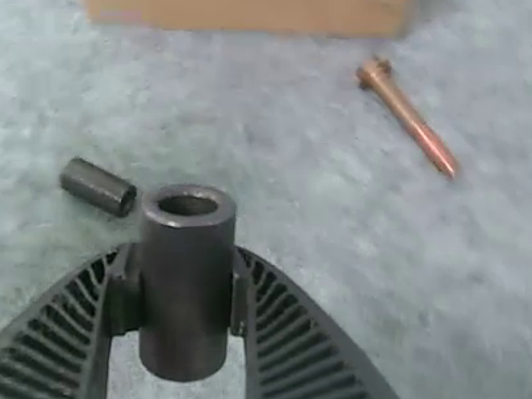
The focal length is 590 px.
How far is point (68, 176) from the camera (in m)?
0.284
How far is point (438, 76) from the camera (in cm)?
32.7
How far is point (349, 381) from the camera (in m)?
0.091
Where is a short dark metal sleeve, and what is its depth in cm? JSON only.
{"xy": [185, 248], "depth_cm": 11.5}
